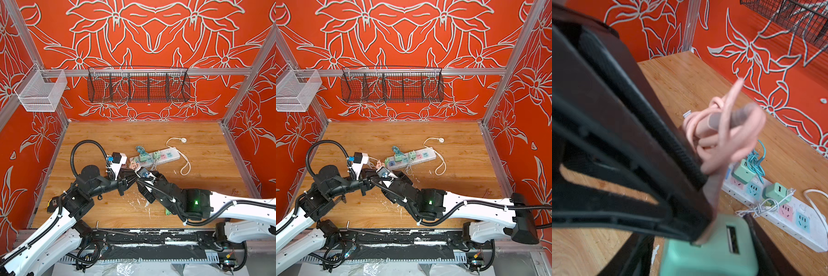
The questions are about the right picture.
Report fingertip-to-power strip located at (814, 241) range. I need it in mm.
~389 millimetres

